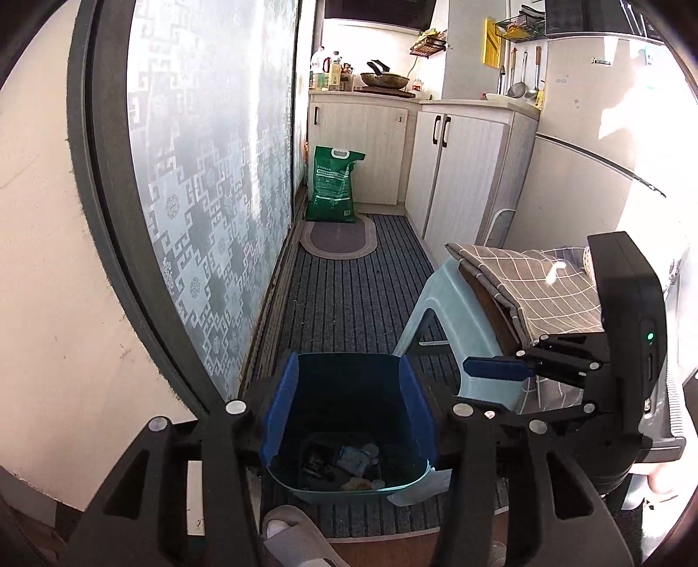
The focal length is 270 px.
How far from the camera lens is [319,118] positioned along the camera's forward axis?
121.8 cm

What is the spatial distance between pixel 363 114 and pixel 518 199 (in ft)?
3.240

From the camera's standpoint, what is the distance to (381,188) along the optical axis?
1.493 metres

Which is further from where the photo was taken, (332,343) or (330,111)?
(330,111)

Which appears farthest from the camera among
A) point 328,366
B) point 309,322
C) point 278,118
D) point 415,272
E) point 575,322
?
point 415,272

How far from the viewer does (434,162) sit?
1016 mm

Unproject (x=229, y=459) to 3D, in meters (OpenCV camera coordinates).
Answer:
(-0.031, 0.044, 0.055)

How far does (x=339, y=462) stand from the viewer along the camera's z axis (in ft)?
1.596

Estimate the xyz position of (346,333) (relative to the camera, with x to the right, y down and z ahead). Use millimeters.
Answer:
(-1, 139, 831)

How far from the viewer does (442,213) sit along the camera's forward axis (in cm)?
98.7

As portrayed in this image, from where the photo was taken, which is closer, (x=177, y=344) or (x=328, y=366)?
(x=177, y=344)

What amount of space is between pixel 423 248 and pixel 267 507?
3.953 feet

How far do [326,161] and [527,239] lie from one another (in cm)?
110.5

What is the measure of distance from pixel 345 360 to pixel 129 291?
1.104 ft

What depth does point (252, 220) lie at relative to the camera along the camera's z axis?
56.3 cm

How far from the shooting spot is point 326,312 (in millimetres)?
900

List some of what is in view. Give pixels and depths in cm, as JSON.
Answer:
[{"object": "pale plastic stool", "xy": [441, 314], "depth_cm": 37.3}, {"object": "striped floor mat", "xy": [349, 279], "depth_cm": 105.4}, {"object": "frosted sliding door", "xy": [210, 183], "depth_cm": 33.2}]

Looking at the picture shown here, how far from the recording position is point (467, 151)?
0.737m
